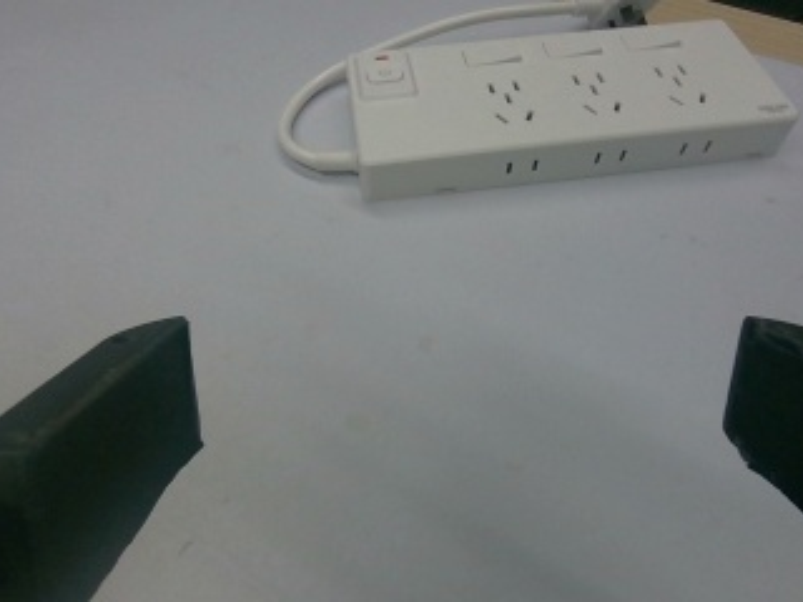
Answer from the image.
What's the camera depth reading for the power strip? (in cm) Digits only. 26.1
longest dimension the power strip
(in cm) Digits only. 20.9
